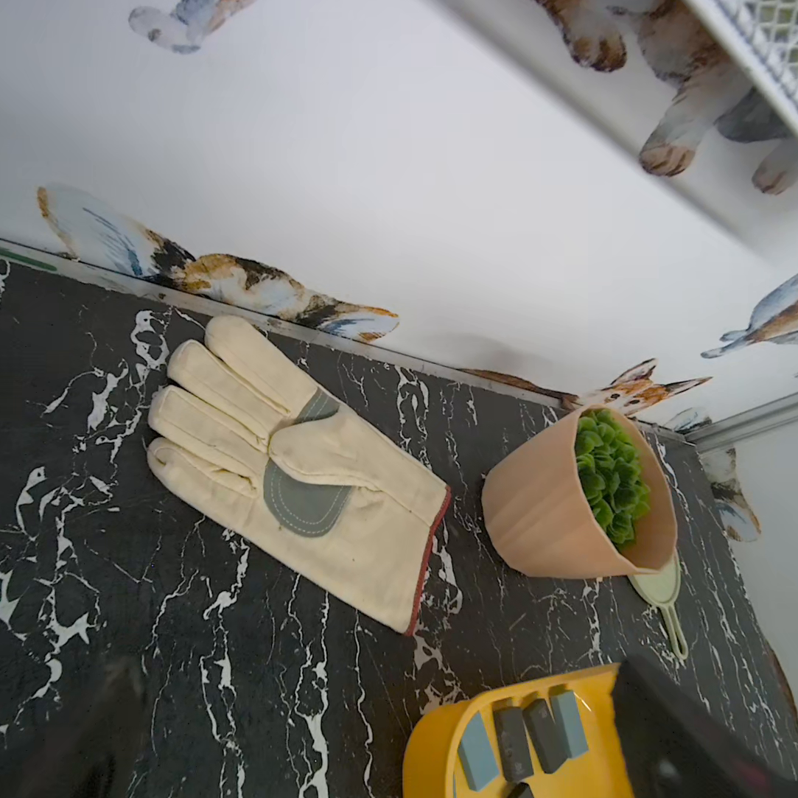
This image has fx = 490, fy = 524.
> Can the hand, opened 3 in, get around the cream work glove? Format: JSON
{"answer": false}
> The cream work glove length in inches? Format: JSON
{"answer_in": 9.6}
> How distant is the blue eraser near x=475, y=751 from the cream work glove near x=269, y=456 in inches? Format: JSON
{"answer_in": 10.0}
